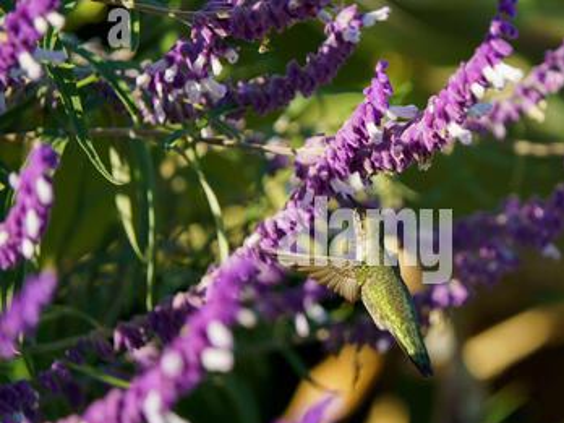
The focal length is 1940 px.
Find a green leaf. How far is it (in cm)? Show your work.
Pixel: (149, 213)
Endpoints: (143, 143), (153, 307)
Span in the image = sqrt((153 - 143)**2 + (307 - 143)**2) = 164 px
True span ~ 9.2 cm
Distance from the camera = focal length * true span / span in the image = 1940 * 9.2 / 164 = 108.8 cm
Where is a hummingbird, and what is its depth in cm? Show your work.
Pixel: (370, 286)
Endpoints: (286, 252), (431, 375)
Span in the image = sqrt((431 - 286)**2 + (375 - 252)**2) = 190 px
True span ~ 10.4 cm
Distance from the camera = focal length * true span / span in the image = 1940 * 10.4 / 190 = 106.2 cm
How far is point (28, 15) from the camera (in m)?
0.849
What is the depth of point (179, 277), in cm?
120.8
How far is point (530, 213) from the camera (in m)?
1.178
